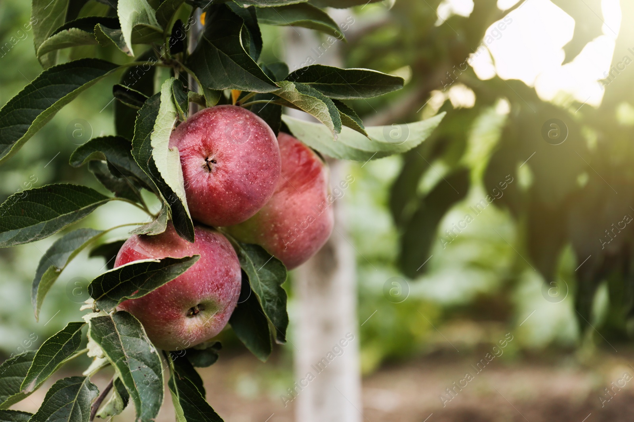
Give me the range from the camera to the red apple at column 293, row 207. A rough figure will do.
42 cm
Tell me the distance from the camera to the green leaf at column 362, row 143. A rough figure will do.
44 cm
